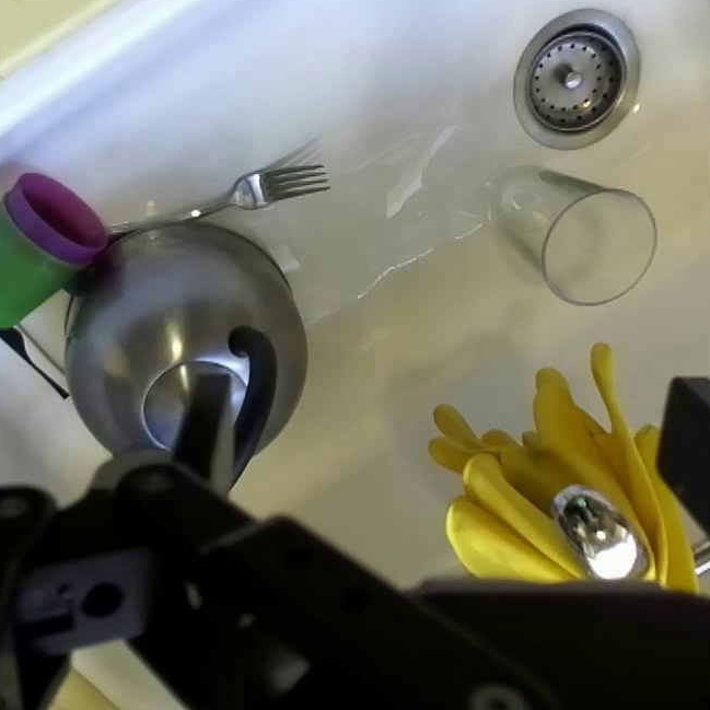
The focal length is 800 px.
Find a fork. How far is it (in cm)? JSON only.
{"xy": [290, 177], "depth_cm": 64.7}
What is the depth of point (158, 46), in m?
0.586
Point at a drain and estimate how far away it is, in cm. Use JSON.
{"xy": [577, 68], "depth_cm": 66.0}
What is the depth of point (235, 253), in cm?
62.1
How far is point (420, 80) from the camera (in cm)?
63.7
